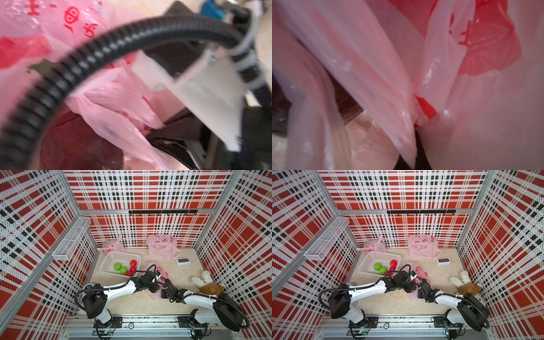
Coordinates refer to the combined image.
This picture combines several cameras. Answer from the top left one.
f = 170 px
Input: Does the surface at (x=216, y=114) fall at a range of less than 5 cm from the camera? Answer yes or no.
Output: no
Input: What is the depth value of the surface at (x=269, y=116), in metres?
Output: The surface at (x=269, y=116) sits about 0.117 m away.
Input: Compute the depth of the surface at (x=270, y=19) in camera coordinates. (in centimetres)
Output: Roughly 34.1 cm from the viewpoint.
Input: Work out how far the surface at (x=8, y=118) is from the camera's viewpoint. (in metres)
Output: Looks like 0.050 m.
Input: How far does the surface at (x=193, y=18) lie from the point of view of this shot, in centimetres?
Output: The surface at (x=193, y=18) sits about 6.9 cm away.
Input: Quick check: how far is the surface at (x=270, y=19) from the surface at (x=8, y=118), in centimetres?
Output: That's roughly 43.0 cm.
